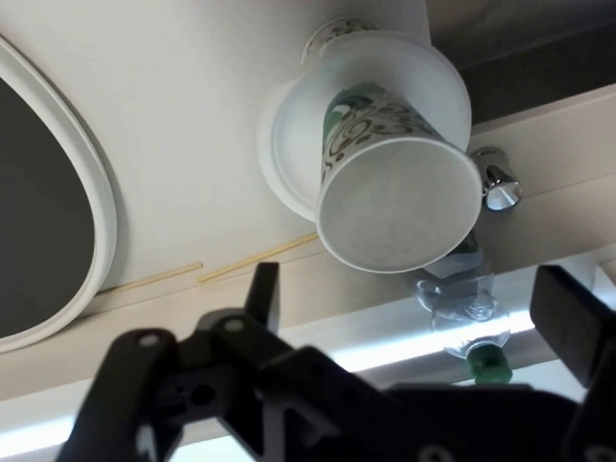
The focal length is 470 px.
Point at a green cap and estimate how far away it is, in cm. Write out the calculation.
Location: (491, 371)
Opposite edges: (471, 372), (506, 360)
Span in pixels = sqrt((506 - 471)^2 + (372 - 360)^2) = 37 px
Real span: about 2.7 cm
Depth = focal length * real span / span in pixels = 470 * 2.7 / 37 = 34.3 cm
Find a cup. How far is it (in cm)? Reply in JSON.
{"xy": [400, 193], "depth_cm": 25.8}
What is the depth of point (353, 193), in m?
0.253
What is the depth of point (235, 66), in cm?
41.7
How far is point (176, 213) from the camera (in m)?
0.515
